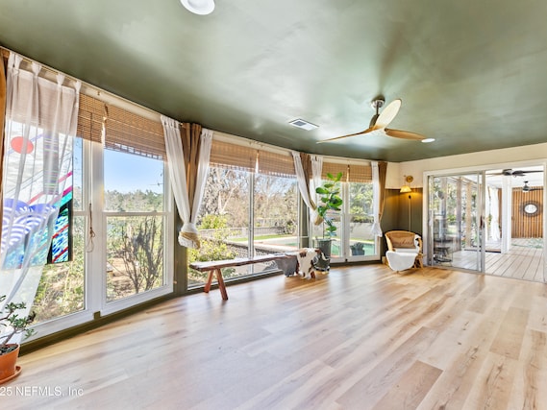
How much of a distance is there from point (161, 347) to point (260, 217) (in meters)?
2.64

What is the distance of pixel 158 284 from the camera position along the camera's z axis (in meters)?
3.42

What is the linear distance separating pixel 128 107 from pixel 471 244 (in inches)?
258

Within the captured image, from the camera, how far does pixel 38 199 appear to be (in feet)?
7.02

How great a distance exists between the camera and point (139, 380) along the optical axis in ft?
6.07

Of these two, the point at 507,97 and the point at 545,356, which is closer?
the point at 545,356

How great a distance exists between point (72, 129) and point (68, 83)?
45 cm

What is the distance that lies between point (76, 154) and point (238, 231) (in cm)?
244

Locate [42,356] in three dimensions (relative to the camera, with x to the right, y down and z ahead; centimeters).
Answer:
(-192, 127, 219)

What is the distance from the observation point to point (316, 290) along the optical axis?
385cm

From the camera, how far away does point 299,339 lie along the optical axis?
238 centimetres

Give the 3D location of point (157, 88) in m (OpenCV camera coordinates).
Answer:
(-1.16, -1.17, 2.58)

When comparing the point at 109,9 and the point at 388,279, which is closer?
the point at 109,9

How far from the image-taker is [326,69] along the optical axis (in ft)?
6.97

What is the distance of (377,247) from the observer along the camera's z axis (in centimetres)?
581

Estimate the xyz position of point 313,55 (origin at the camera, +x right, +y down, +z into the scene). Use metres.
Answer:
(0.32, -1.17, 1.94)

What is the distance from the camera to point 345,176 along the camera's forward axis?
5512 mm

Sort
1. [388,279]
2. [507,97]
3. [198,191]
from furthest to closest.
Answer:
[388,279] > [198,191] > [507,97]

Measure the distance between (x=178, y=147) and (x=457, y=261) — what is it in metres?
5.96

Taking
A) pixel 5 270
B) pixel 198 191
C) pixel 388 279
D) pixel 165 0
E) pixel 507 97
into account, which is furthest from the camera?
pixel 388 279

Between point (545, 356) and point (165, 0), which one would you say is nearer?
point (165, 0)

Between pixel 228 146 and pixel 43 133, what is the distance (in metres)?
2.20

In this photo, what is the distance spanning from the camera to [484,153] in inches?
188
